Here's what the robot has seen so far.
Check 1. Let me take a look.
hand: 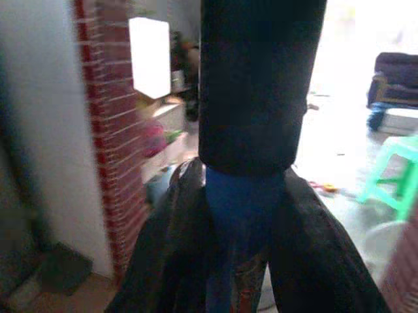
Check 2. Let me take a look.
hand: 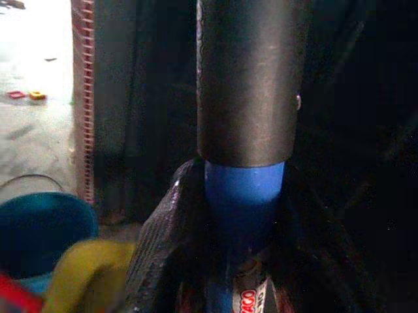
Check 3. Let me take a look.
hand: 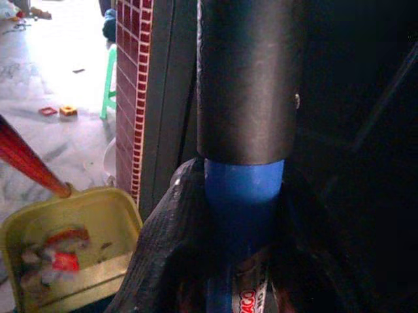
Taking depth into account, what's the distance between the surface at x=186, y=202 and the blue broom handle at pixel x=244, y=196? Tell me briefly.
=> Somewhere around 14 mm.
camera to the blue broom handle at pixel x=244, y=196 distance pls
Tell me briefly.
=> Around 64 mm.
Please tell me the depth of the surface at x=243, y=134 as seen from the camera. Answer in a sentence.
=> The surface at x=243, y=134 sits about 59 mm away.
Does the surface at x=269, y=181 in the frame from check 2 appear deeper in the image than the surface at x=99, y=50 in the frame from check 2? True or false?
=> False
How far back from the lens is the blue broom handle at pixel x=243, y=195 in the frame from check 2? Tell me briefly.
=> Roughly 65 mm.
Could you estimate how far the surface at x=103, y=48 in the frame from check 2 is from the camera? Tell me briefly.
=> Approximately 639 mm.
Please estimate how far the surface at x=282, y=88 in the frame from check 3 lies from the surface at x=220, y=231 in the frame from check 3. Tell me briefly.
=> About 39 mm apart.
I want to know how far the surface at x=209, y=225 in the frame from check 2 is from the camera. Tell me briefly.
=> 70 mm or so.
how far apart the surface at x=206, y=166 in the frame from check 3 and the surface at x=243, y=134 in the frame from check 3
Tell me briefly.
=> Around 14 mm, point to point.
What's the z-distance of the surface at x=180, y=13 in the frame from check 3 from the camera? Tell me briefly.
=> 485 mm, roughly.
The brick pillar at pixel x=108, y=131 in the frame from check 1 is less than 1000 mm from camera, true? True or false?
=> True
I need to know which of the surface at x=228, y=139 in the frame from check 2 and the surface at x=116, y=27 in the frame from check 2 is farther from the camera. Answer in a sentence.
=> The surface at x=116, y=27 in the frame from check 2 lies farther out.
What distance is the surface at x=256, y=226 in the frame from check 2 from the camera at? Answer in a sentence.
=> It's about 71 mm away.
